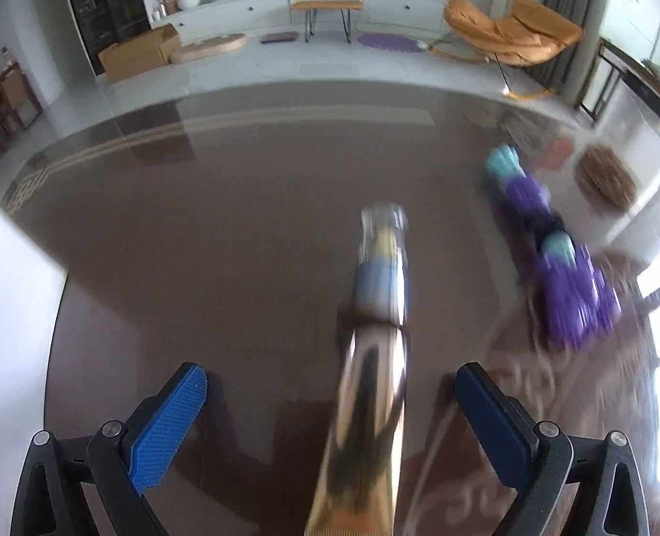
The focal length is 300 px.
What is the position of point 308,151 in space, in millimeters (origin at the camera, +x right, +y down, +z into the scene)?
(-14, -77, 185)

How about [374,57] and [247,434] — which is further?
[374,57]

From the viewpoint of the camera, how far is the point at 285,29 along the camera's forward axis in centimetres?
180.5

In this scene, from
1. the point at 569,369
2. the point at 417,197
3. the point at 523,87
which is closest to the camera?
the point at 569,369

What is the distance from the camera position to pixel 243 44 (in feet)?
5.798

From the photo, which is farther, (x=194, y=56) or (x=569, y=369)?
(x=194, y=56)

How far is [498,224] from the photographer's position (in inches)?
6.12

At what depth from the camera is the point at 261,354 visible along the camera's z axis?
11.9 centimetres

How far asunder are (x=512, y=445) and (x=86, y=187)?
311mm

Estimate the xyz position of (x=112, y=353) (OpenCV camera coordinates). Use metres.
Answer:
(-0.110, 0.042, 0.116)

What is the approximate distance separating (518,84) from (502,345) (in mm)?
2297

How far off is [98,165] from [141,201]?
3.97 inches

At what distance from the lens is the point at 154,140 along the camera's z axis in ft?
0.675

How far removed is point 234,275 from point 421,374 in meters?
0.097

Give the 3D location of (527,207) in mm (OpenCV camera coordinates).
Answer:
(120, -38, 149)

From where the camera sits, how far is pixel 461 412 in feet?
0.344

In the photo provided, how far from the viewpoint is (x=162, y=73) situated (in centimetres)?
165.5

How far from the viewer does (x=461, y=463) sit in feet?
0.307

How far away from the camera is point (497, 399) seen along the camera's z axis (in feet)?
0.259

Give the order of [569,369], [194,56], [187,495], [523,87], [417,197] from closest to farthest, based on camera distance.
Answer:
[187,495] → [569,369] → [417,197] → [523,87] → [194,56]

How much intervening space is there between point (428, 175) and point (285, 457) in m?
0.172

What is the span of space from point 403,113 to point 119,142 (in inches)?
10.29

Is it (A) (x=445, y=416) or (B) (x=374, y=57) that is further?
(B) (x=374, y=57)
